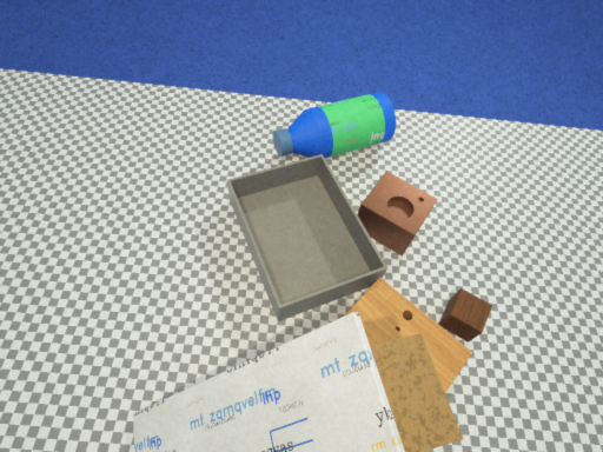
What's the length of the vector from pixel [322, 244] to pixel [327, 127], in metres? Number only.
0.13
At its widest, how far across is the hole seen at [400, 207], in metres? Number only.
0.03
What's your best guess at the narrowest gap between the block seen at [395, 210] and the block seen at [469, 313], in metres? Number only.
0.06
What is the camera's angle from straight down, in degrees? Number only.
32
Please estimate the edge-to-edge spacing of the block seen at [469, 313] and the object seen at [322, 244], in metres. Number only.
0.07
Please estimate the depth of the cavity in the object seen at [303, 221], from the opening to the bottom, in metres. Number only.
0.03
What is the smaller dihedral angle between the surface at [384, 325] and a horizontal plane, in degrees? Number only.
0
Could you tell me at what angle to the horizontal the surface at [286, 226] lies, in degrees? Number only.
0
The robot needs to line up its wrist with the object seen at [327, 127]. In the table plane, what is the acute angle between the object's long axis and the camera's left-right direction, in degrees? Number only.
23
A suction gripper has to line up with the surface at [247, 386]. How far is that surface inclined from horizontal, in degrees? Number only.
41
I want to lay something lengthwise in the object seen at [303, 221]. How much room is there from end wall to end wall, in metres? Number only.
0.14
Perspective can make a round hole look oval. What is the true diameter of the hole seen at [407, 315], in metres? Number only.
0.01
